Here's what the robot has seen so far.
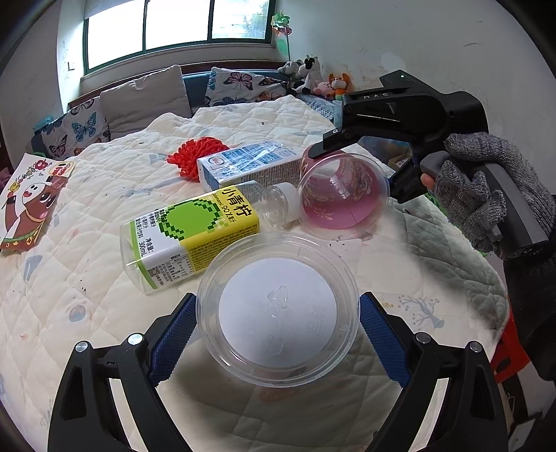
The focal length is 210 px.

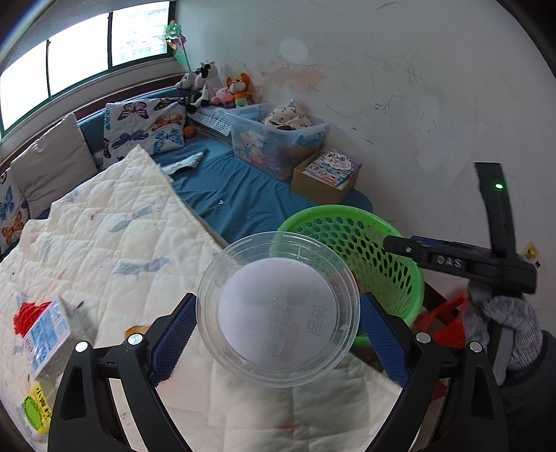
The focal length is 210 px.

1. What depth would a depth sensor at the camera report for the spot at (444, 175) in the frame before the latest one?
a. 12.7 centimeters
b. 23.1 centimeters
a
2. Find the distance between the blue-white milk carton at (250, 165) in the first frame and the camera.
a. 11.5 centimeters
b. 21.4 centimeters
b
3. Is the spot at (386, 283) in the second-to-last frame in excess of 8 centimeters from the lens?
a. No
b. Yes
b
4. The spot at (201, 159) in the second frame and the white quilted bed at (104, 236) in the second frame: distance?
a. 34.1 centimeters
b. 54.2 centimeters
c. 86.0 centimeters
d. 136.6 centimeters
c
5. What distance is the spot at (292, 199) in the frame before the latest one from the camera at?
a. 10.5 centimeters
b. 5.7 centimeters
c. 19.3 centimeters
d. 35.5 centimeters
c
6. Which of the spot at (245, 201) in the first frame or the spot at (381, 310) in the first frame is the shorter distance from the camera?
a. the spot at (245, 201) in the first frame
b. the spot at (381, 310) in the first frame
b
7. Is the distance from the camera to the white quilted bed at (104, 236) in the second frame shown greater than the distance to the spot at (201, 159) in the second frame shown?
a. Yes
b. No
b
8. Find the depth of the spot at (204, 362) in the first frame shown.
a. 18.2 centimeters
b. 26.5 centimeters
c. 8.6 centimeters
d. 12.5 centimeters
d
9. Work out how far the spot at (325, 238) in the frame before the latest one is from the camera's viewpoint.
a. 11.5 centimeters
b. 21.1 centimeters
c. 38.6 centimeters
b
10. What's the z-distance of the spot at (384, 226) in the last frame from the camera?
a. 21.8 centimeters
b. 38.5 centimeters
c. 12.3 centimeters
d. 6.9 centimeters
b
